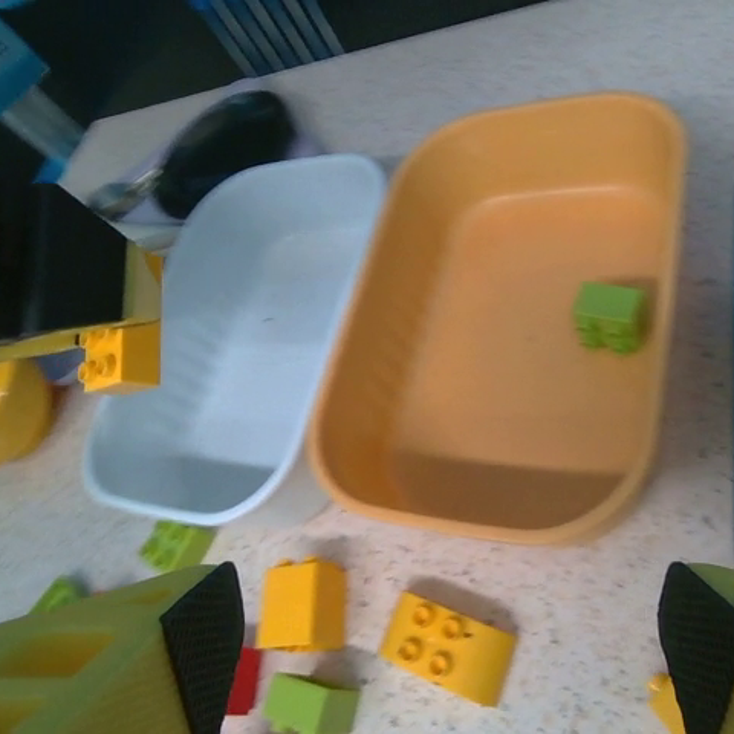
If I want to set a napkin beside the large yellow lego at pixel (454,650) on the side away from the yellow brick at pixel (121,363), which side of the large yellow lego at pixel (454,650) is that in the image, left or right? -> right
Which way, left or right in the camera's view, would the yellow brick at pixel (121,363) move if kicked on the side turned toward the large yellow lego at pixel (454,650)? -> left
